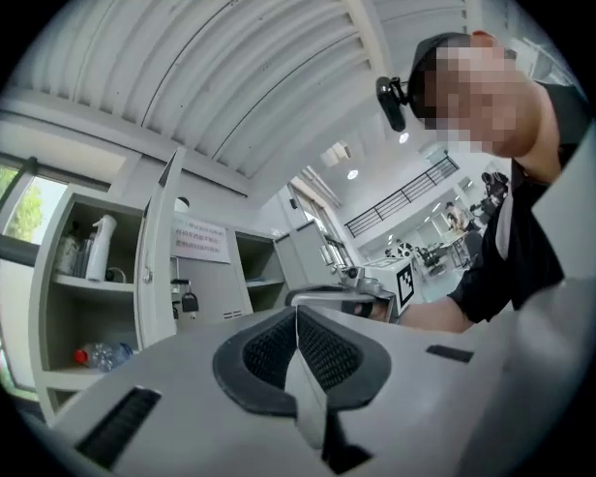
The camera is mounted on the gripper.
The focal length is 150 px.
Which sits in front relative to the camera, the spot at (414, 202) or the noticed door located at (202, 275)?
the noticed door located at (202, 275)
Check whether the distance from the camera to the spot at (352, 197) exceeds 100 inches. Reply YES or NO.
YES.
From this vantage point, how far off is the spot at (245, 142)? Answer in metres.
Depth: 1.218 metres.
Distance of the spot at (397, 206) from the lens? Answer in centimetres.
Depth: 523.6 centimetres.
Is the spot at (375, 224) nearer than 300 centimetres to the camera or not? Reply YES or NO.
NO.
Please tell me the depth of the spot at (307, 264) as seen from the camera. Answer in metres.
Roughly 0.703 metres from the viewpoint.
